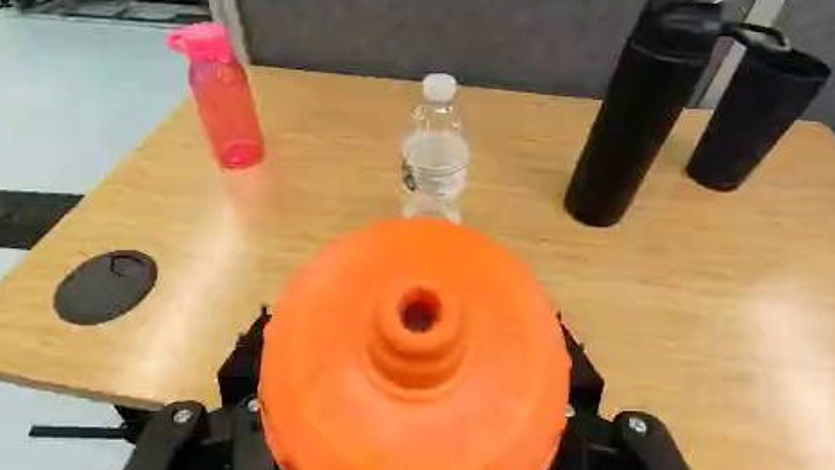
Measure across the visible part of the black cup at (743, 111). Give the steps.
Physical size: about 8.3 cm
Opposite edges: (722, 96), (781, 137)
Size in pixels = sqrt((781 - 722)^2 + (137 - 96)^2) = 72 px
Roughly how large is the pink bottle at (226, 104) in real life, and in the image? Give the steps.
Physical size: about 17.9 cm
Opposite edges: (193, 26), (251, 164)
Size in pixels = sqrt((251 - 193)^2 + (164 - 26)^2) = 150 px
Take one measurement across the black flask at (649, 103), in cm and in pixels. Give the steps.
Physical size: about 7.0 cm
Opposite edges: (610, 84), (676, 117)
Size in pixels = sqrt((676 - 610)^2 + (117 - 84)^2) = 74 px
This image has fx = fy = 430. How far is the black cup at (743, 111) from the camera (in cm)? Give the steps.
Distance = focal length * physical size / size in pixels = 430 * 8.3 / 72 = 49.6 cm
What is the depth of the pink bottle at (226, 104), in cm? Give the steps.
Distance = focal length * physical size / size in pixels = 430 * 17.9 / 150 = 51.3 cm
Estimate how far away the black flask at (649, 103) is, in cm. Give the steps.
Distance = focal length * physical size / size in pixels = 430 * 7.0 / 74 = 40.7 cm
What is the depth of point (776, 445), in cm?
34.8
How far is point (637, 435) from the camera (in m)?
0.116
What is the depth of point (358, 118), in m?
0.685
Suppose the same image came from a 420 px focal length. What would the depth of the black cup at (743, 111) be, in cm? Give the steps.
Distance = focal length * physical size / size in pixels = 420 * 8.3 / 72 = 48.4 cm
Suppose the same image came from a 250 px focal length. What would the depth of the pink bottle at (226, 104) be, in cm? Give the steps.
Distance = focal length * physical size / size in pixels = 250 * 17.9 / 150 = 29.8 cm
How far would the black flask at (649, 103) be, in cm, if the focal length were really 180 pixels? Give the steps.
Distance = focal length * physical size / size in pixels = 180 * 7.0 / 74 = 17.0 cm
